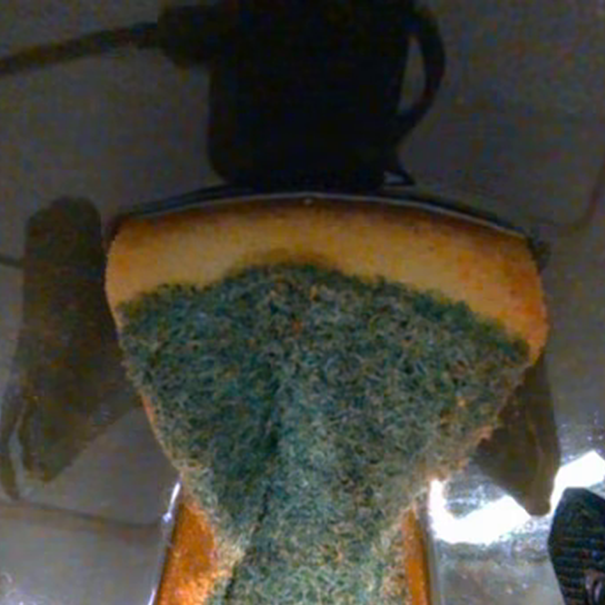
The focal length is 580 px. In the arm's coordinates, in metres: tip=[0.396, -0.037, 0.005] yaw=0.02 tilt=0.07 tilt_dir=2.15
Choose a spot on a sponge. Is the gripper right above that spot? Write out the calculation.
Sponge: pixel (331, 321)
Where the gripper would land: (267, 467)
Gap right in the image ≈ 0.008 m
Gap up in the image ≈ 0.041 m
Image right, in the arm's axes = (cos(yaw), sin(yaw)) = (cos(0.02), sin(0.02)) = (1.000, 0.020)
Image up, in the arm's axes = (-sin(yaw), cos(yaw)) = (-0.020, 1.000)
Move = gap right * image right + gap up * image up = 0.008 * (1.000, 0.020) + 0.041 * (-0.020, 1.000) = (0.007, 0.041) m
Goal = tip + move = (0.396, -0.037) + (0.007, 0.041) = (0.403, 0.004) m
Distance to move = sqrt(0.007^2 + 0.041^2) = 0.042 m
Lined up (within 0.02 m)? 0.042 >= 0.02, so no
